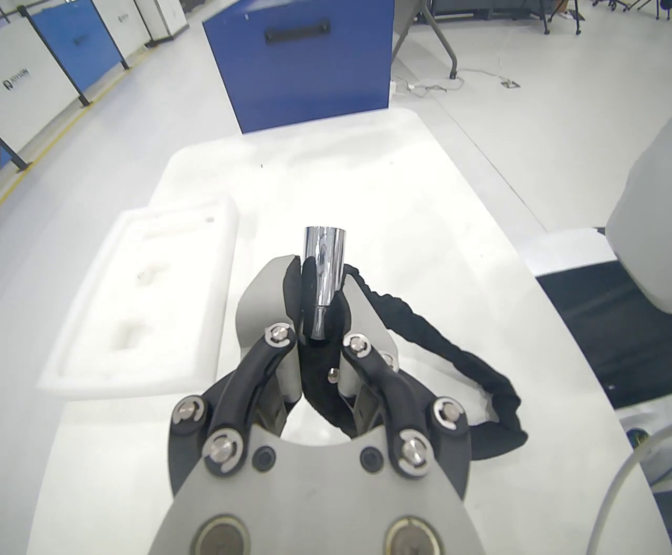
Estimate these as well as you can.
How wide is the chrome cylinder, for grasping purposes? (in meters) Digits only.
0.019
